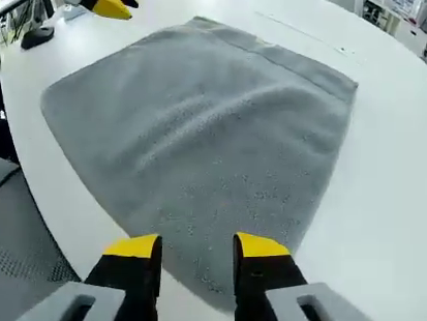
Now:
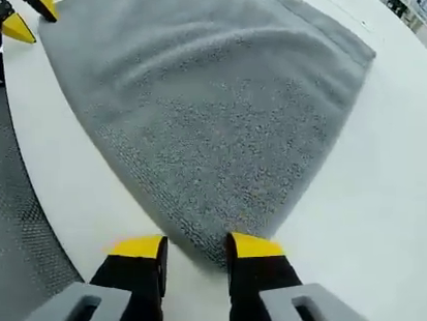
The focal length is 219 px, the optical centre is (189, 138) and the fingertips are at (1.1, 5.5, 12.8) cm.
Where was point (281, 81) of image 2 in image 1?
[272, 146]
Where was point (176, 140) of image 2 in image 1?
[188, 217]
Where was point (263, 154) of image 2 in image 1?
[262, 217]
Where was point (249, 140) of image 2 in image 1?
[249, 206]
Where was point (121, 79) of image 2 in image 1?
[132, 168]
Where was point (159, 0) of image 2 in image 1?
[151, 77]
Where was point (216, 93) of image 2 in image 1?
[216, 170]
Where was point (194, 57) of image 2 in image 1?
[193, 139]
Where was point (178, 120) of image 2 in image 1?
[187, 200]
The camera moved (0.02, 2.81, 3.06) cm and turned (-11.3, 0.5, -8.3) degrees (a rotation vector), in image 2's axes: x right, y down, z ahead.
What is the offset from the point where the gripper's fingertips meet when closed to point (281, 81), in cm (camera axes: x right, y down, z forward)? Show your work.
Match in image 1: (272, 146)
Lens distortion: too large to triangulate
Depth by eye ≈ 17.9 cm
Right of the camera ≈ 8.2 cm
Down from the camera ≈ -5.1 cm
From the fingertips = (right, down, depth) − fingertips = (8.2, -5.1, 17.9) − (1.1, 5.5, 12.8) = (7.1, -10.6, 5.1) cm
If I closed now, would that point be between the fingertips? no
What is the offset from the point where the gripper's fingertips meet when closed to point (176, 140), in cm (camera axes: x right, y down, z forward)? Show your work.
Match in image 1: (188, 217)
Lens distortion: too large to triangulate
Depth by eye ≈ 14.7 cm
Right of the camera = (x − centre x) × depth / focal length = (176 − 189) × 14.7 / 219 = -0.9 cm
Down from the camera = (y − centre y) × depth / focal length = (140 − 138) × 14.7 / 219 = 0.1 cm
From the fingertips = (right, down, depth) − fingertips = (-0.9, 0.1, 14.7) − (1.1, 5.5, 12.8) = (-2.0, -5.4, 1.9) cm
If I closed now, would that point be between the fingertips? no
